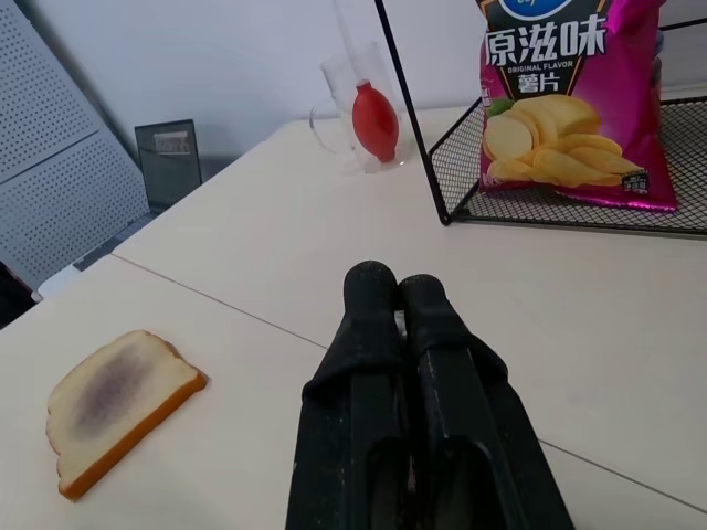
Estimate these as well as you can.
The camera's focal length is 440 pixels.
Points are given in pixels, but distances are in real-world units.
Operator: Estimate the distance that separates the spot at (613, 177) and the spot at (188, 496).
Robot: 337 millimeters
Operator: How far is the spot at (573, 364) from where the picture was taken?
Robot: 230 millimeters
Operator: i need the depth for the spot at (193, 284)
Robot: 460 millimeters
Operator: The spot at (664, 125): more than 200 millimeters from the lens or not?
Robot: yes
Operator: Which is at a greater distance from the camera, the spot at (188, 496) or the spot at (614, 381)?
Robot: the spot at (188, 496)
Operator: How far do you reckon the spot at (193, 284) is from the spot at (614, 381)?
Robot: 387 millimeters
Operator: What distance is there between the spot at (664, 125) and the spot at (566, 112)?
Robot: 159 millimeters
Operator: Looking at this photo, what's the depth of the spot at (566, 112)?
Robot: 271 millimeters
